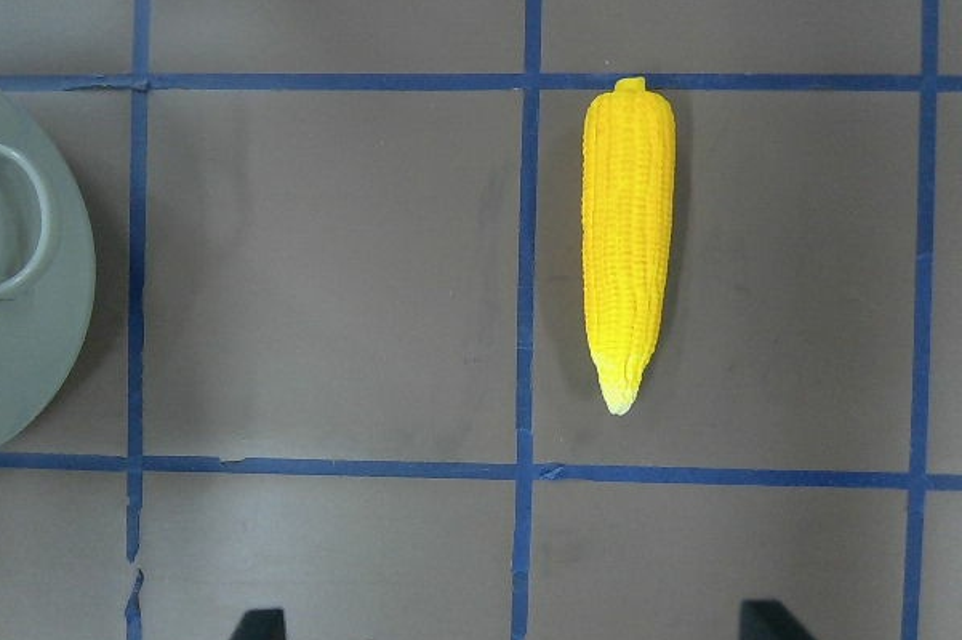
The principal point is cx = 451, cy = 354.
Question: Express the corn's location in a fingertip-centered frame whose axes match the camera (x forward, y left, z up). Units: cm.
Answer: [24.3, -8.4, 18.5]

